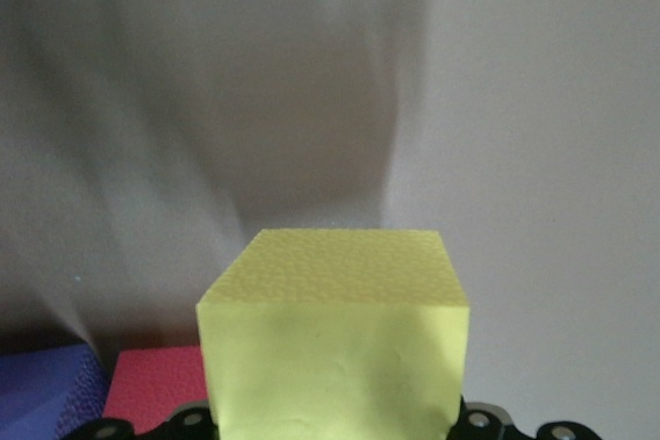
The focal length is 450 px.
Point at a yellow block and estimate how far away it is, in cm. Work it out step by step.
Location: (334, 329)
Edge pixels: (205, 363), (463, 363)
Apparent span = 463 - 205 = 258 px
True span: about 5.9 cm
Depth = focal length * true span / apparent span = 450 * 5.9 / 258 = 10.3 cm
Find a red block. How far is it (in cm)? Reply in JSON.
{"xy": [158, 380], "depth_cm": 20.4}
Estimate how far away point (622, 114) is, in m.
0.196
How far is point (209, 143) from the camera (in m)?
0.165
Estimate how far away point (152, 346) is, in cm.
21.9
